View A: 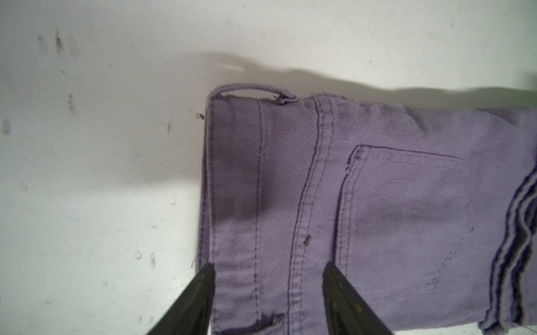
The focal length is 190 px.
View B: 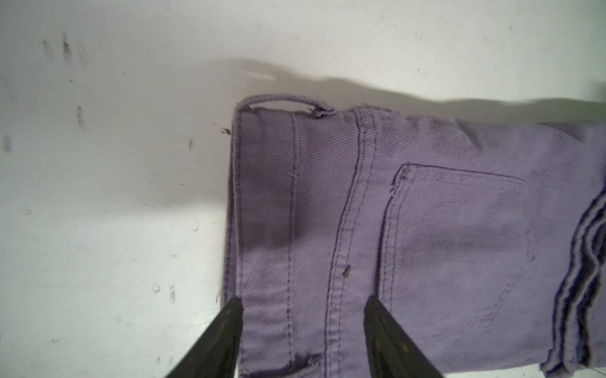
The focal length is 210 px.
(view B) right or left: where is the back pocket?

right

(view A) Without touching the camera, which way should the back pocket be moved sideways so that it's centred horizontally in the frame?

left

